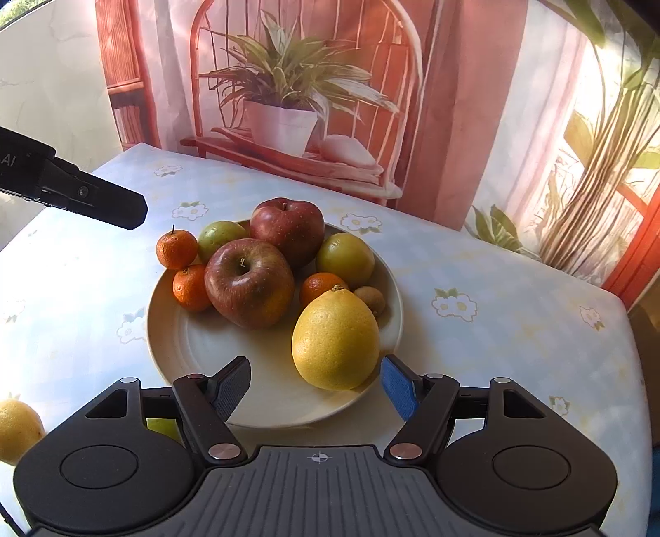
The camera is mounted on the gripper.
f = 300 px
I need the actual distance from the spot at pixel [73, 380] to the spot at pixel [247, 440], not the on-screen one.
Approx. 16.4 cm
is the checked tablecloth at [495, 289] nearer to camera compared to the spot at pixel [480, 393]
Return a boolean.
False
At what distance from the camera does the spot at pixel [230, 262] appear?
Approx. 20.5 cm
Which one is closer up, the spot at pixel [247, 440] or the spot at pixel [464, 61]?
The spot at pixel [247, 440]
what is the distance from camera to the spot at pixel [571, 318] minus the distance to the spot at pixel [73, 380]
Approx. 6.1 cm
How far away does the spot at pixel [463, 160] sit from the point where this was shot?
Approx. 38.0 cm
Based on this photo, what's the distance between the spot at pixel [464, 61] and the spot at pixel [571, 318]?
Approx. 33.2 cm
